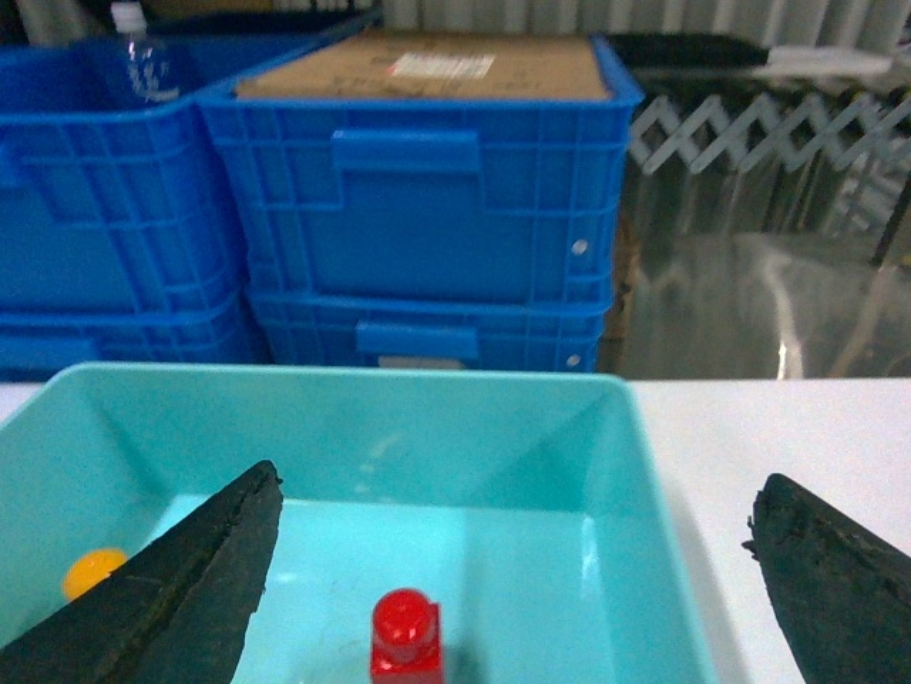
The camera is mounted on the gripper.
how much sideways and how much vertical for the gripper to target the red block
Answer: 3.5 cm to the left, 14.8 cm down
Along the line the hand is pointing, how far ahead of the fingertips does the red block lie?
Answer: 6.8 cm
